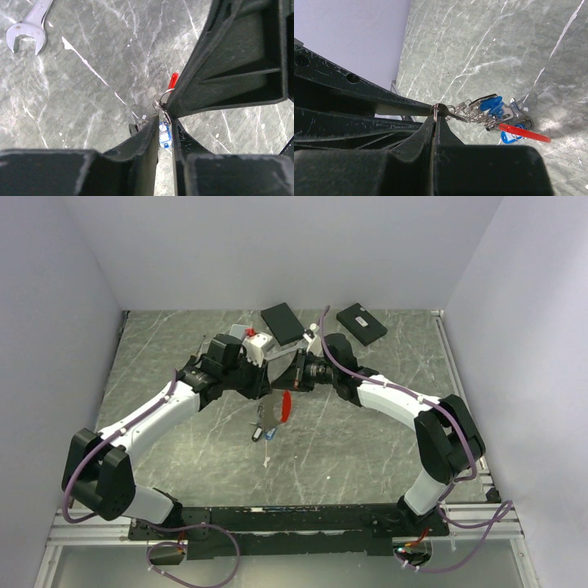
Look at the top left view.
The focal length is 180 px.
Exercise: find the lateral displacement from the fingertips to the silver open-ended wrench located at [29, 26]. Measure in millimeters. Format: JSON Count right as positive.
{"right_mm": -201}
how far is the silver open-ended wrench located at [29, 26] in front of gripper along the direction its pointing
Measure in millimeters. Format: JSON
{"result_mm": 155}
